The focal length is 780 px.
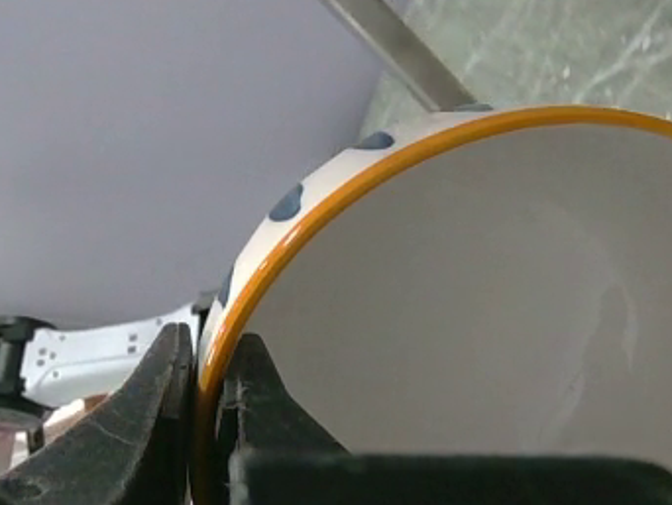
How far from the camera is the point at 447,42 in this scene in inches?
25.57

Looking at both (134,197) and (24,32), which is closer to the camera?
(24,32)

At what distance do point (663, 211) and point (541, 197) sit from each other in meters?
0.02

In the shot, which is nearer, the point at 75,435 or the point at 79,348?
the point at 75,435

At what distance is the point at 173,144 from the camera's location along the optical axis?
2.710ft

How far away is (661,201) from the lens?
15.2 cm

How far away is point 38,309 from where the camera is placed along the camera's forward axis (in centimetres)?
91.4

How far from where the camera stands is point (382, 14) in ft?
0.66

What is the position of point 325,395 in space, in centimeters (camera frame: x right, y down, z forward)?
(-0.3, 3.0, 16.4)

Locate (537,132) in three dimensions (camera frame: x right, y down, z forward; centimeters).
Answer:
(3.6, -2.2, 14.3)

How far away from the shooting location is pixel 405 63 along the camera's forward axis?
0.20 m

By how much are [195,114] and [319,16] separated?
0.16 metres

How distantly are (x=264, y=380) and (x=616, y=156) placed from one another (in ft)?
0.26

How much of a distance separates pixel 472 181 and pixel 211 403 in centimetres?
7.5

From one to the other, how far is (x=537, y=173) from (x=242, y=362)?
7.0cm

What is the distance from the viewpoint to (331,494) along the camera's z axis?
3.4 centimetres

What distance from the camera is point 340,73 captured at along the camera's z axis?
81.6cm

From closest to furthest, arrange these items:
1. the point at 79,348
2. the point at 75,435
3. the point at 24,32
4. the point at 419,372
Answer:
the point at 75,435, the point at 419,372, the point at 79,348, the point at 24,32

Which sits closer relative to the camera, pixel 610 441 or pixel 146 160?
pixel 610 441

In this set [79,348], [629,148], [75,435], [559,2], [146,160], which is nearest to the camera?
[75,435]

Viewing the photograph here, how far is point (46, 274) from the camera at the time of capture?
890mm

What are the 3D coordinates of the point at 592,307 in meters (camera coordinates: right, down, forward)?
(0.054, 0.012, 0.170)

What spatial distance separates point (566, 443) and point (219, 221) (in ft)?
2.43
